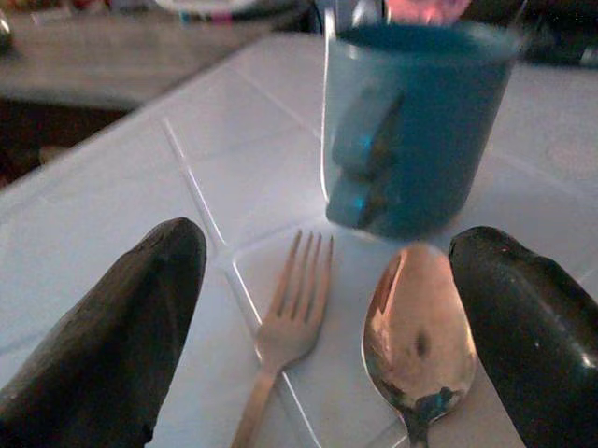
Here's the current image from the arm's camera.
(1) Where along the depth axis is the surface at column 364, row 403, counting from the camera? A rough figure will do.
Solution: I'd say 12 cm.
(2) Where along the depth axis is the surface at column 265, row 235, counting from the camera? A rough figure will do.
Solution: I'd say 19 cm.
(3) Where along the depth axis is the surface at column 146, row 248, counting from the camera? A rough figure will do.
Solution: I'd say 8 cm.
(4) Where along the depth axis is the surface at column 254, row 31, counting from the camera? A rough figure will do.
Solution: I'd say 58 cm.
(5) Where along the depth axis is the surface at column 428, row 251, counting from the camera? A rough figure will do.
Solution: I'd say 14 cm.
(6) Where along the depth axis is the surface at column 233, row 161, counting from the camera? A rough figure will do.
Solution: I'd say 25 cm.
